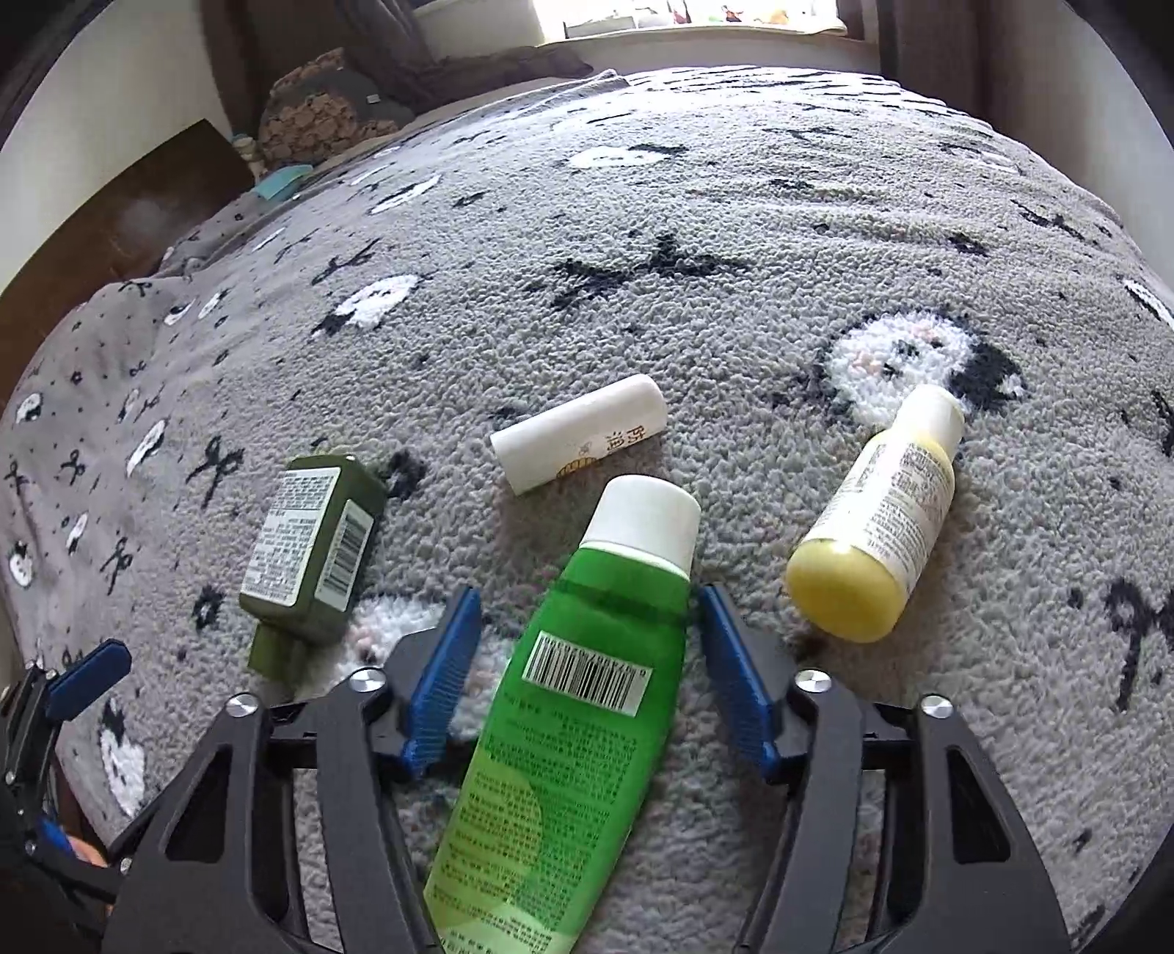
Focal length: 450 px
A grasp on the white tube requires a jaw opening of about 1.9 centimetres.
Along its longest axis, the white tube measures 5.3 centimetres.
